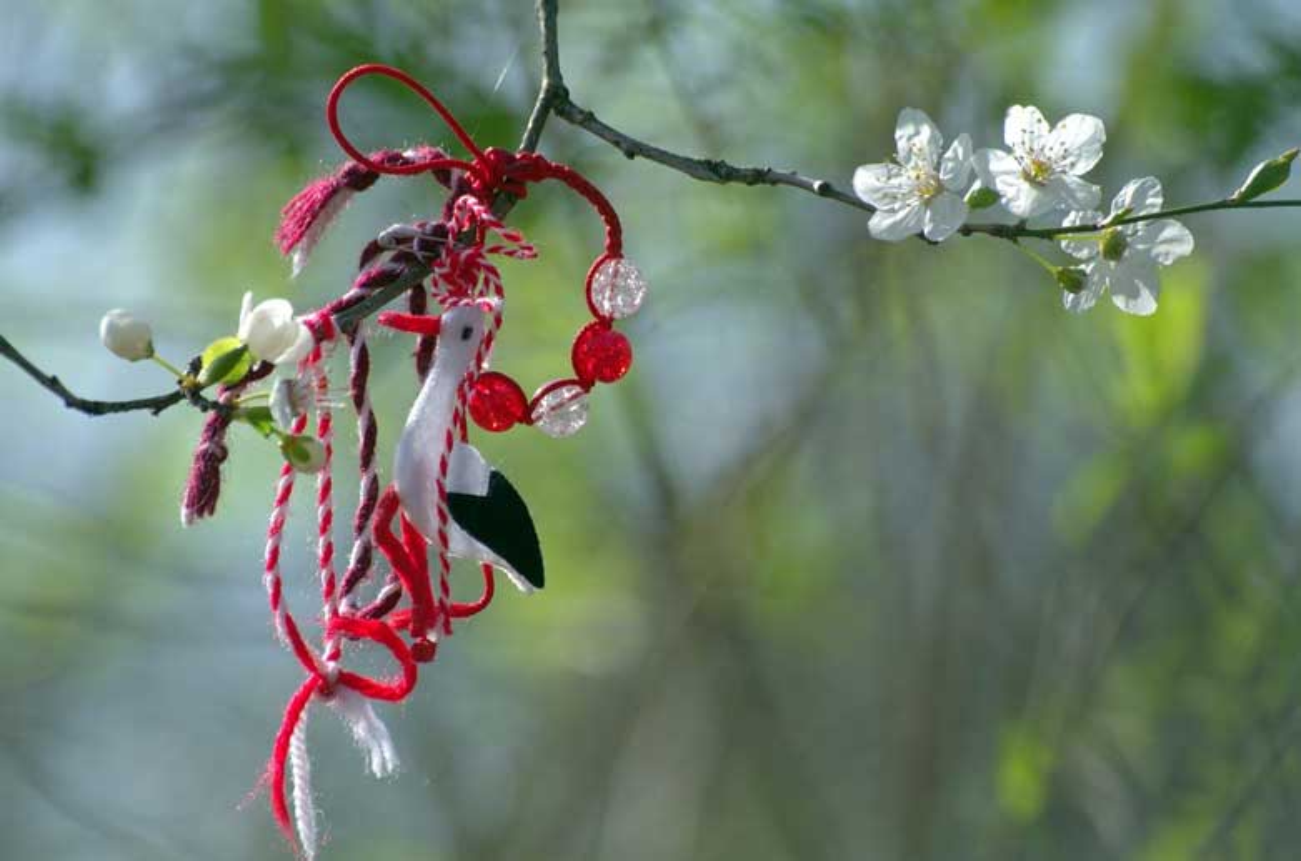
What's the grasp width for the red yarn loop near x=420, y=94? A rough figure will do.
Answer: 14 mm or so.
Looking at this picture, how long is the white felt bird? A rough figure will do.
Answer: Around 41 mm, longest side.
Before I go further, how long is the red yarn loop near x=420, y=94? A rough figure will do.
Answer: Maybe 24 mm.
